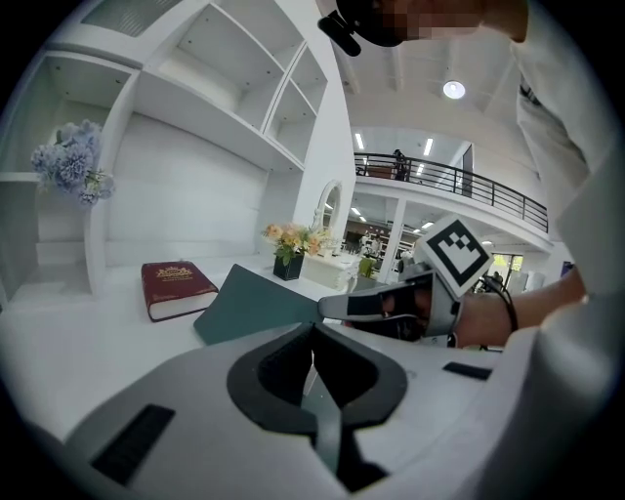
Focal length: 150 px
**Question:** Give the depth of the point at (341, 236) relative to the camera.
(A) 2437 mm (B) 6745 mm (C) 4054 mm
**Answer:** (A) 2437 mm

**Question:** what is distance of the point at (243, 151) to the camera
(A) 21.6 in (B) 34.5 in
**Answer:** (A) 21.6 in

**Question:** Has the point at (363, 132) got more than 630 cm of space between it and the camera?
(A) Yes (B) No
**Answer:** (B) No

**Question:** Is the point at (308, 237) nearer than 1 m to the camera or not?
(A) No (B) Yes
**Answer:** (B) Yes

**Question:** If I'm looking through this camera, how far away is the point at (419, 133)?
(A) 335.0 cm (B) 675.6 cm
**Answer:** (A) 335.0 cm

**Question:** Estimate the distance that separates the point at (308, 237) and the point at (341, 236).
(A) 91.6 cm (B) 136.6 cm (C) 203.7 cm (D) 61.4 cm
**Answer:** (C) 203.7 cm

